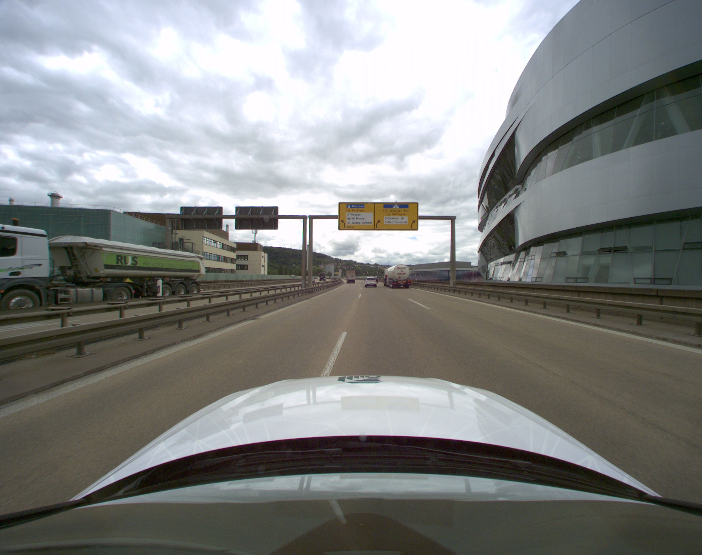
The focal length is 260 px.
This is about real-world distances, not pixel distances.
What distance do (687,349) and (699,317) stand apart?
135 centimetres

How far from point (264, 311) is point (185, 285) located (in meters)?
9.58

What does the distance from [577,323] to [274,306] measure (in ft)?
41.7

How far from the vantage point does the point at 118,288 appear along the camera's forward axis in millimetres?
13092

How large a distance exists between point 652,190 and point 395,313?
1392 inches

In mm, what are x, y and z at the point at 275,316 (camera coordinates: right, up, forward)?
(-3288, -1643, 10706)

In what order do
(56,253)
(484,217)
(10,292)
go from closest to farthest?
(10,292) → (56,253) → (484,217)

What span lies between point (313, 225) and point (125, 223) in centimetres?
5204

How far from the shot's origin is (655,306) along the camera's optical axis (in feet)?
22.0

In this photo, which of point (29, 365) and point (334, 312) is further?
point (334, 312)

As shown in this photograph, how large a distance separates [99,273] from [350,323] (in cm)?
1332

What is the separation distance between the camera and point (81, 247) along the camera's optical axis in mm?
11451

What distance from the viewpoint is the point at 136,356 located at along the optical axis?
17.4 feet

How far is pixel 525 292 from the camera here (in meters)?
12.3

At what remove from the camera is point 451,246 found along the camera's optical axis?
2666 centimetres

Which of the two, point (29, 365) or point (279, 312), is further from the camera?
point (279, 312)

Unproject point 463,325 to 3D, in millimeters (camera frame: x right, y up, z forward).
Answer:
(3351, -1515, 8210)

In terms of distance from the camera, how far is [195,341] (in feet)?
21.7

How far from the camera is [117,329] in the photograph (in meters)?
5.50

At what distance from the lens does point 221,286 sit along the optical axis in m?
38.1

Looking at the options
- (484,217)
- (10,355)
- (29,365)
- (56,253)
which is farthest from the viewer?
(484,217)

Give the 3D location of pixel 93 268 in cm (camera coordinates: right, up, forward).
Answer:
(-1304, 38, 1306)
